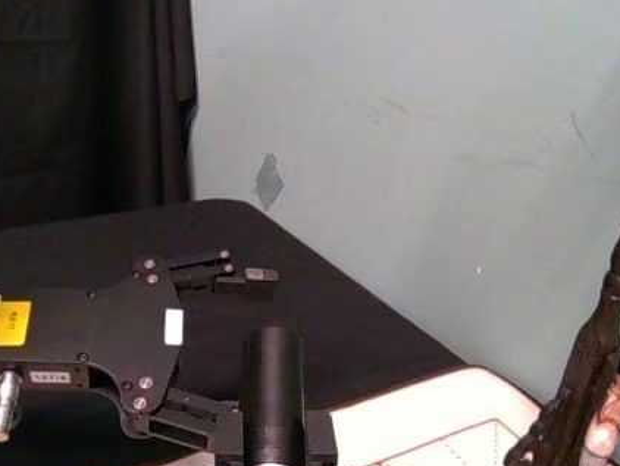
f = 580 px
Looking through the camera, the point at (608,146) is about 37.5 centimetres away.
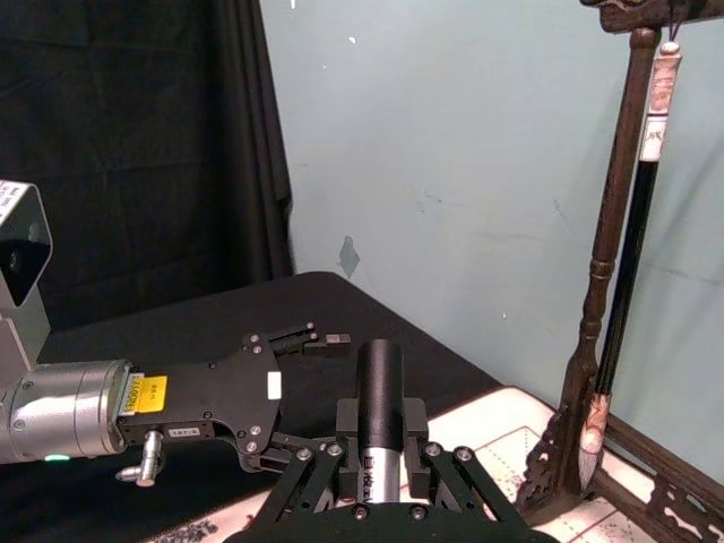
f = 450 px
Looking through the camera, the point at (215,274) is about 96.9 centimetres away.
